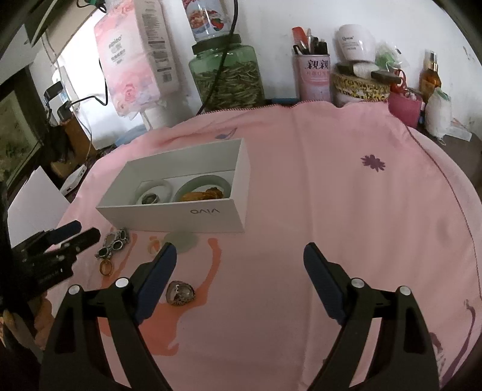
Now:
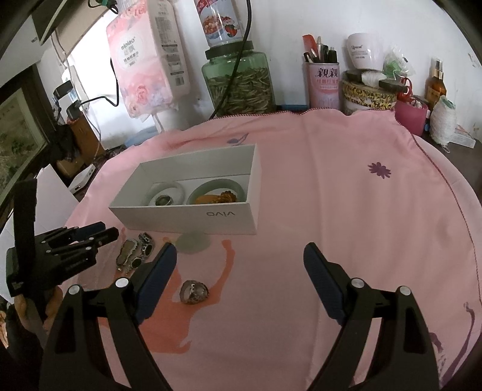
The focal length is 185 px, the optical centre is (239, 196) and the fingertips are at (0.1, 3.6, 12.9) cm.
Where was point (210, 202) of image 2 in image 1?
[194, 199]
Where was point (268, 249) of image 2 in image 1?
[256, 247]
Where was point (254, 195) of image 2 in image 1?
[240, 192]
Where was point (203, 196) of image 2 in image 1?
[190, 194]
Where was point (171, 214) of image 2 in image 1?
[156, 212]
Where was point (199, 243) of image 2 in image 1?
[184, 242]
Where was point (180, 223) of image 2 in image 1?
[165, 221]
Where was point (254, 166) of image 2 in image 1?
[240, 161]
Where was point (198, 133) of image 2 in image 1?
[185, 129]
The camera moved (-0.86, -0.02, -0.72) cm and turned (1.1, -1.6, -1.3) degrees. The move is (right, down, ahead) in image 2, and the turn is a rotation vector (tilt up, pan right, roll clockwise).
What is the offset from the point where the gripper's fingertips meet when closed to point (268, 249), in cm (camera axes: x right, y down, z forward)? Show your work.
Same point in image 1: (256, 247)
Lens distortion: small
Corrected for the turn = (256, 247) rotated by (-1.1, 1.6, 1.3) degrees = (260, 251)
Parallax in x = 260 - 268 = -8 px, too small to triangulate
Depth by eye ~ 16.4 cm
Right of the camera ~ 2.7 cm
Down from the camera ~ 4.8 cm
From the fingertips = (right, down, depth) - fingertips = (2.7, 4.8, 16.4) - (0.1, 3.6, 12.9) = (2.6, 1.2, 3.5) cm
Would the fingertips close on that exact spot? no
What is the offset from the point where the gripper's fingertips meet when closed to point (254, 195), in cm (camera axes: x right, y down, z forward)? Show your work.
Same point in image 1: (240, 192)
Lens distortion: too large to triangulate
Depth by eye ~ 17.4 cm
Right of the camera = (x - centre x) * depth / focal length = (254 - 239) * 17.4 / 185 = 1.4 cm
Down from the camera = (y - centre y) * depth / focal length = (195 - 196) * 17.4 / 185 = -0.1 cm
From the fingertips = (right, down, depth) - fingertips = (1.4, -0.1, 17.4) - (0.1, 3.6, 12.9) = (1.3, -3.7, 4.5) cm
Would the fingertips close on that exact spot? no
